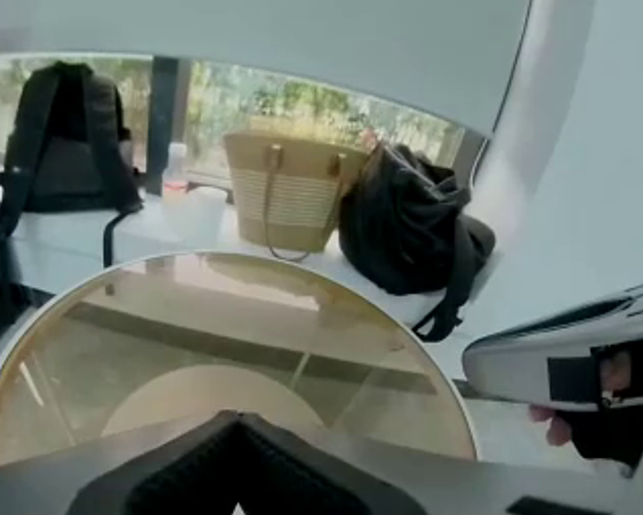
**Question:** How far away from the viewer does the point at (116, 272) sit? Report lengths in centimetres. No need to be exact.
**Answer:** 40 centimetres.

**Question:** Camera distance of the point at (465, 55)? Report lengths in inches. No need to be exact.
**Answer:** 28 inches.

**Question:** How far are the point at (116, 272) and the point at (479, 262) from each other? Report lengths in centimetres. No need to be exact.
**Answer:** 76 centimetres.

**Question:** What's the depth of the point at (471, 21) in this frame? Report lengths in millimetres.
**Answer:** 660 millimetres.

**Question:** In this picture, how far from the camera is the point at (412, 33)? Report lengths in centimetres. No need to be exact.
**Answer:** 66 centimetres.

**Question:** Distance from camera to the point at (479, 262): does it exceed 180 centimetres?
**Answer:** No.

